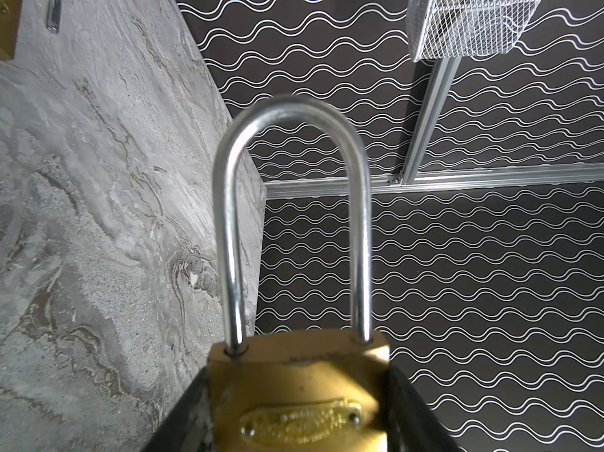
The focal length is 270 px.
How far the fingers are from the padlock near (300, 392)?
10 millimetres

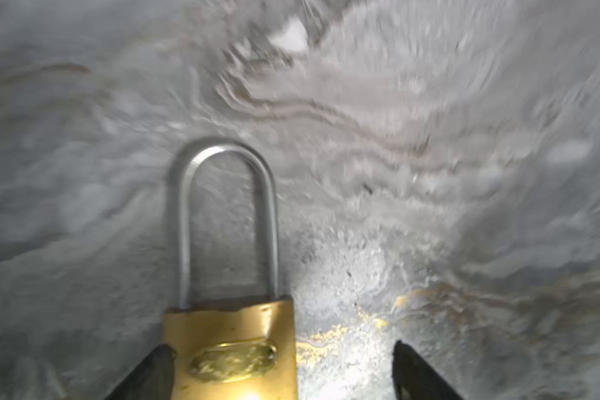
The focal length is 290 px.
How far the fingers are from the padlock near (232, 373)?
40 millimetres

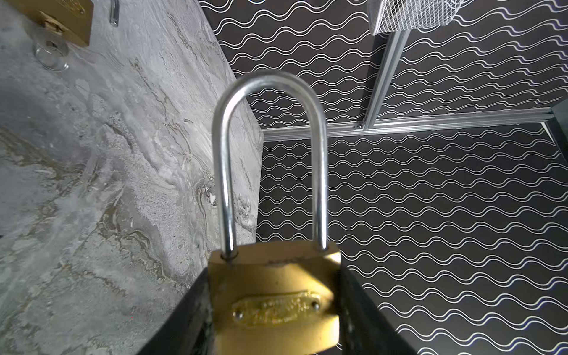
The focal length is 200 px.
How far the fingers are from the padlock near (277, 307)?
11 millimetres

